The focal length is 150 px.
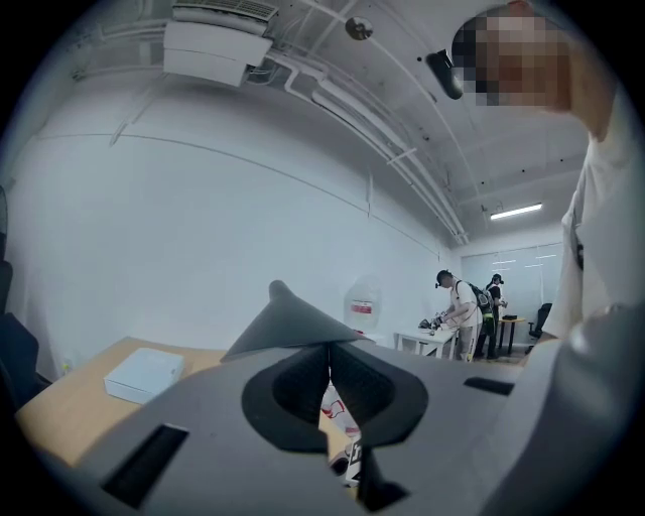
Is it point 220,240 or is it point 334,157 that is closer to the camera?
point 220,240

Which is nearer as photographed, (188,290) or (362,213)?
(188,290)

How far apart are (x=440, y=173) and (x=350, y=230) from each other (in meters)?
2.592

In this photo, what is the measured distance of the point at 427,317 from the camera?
7.775ft

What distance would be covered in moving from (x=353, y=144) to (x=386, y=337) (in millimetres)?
2584

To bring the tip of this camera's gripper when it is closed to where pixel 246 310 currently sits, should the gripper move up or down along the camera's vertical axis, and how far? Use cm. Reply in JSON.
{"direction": "down", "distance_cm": 29.0}

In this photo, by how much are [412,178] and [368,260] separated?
52.75 inches

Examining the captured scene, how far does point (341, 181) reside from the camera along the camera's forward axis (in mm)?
1562

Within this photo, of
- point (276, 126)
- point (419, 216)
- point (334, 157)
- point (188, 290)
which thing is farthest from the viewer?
point (419, 216)

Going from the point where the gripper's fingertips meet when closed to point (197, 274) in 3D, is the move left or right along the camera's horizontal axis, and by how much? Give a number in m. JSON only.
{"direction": "left", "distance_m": 0.800}

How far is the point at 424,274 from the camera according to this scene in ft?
8.019

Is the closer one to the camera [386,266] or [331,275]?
[331,275]

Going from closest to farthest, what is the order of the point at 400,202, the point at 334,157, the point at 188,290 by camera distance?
the point at 188,290
the point at 334,157
the point at 400,202

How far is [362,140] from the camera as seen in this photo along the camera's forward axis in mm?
1919

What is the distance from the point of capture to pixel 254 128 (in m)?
1.067

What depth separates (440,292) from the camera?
290.0 cm

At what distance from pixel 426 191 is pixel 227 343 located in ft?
9.514

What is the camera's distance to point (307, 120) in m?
1.430

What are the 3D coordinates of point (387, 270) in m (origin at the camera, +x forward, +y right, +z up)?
(1.798, 0.771, -0.137)

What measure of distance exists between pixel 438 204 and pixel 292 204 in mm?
2508

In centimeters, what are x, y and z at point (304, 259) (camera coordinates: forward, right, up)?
(121.0, -16.3, 0.0)

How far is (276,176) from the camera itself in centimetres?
115.1

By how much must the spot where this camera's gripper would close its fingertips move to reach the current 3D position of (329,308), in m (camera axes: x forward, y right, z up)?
(1.167, 0.026, -0.374)

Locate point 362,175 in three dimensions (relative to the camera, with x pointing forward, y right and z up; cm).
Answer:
(179.4, 48.1, 108.6)

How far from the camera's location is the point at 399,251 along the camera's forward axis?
2.022 metres

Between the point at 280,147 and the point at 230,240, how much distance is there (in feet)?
3.226

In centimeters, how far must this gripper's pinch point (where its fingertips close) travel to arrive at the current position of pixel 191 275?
105.0
